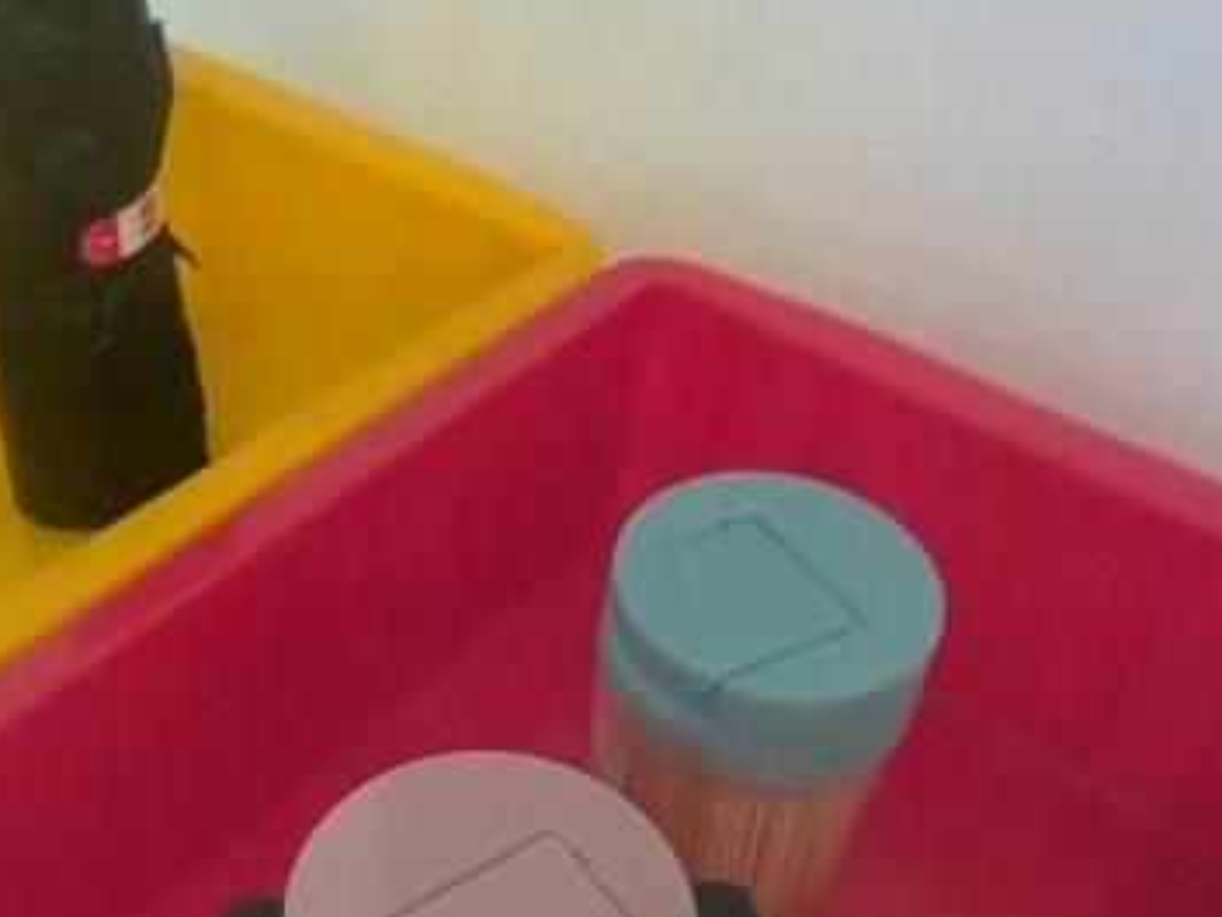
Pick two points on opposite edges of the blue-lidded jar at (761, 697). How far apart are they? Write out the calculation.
Physical span ≈ 4.5 cm
Edge pixels: (606, 620), (883, 758)
Span in pixels = sqrt((883 - 606)^2 + (758 - 620)^2) = 309 px
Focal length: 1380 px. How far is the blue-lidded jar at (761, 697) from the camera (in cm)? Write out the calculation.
Distance from the camera = focal length * physical span / span in pixels = 1380 * 4.5 / 309 = 20.1 cm
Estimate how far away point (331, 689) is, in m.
0.264
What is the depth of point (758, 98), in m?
0.313
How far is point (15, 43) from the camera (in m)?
0.228
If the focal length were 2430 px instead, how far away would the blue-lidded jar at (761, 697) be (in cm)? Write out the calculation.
Distance from the camera = focal length * physical span / span in pixels = 2430 * 4.5 / 309 = 35.4 cm
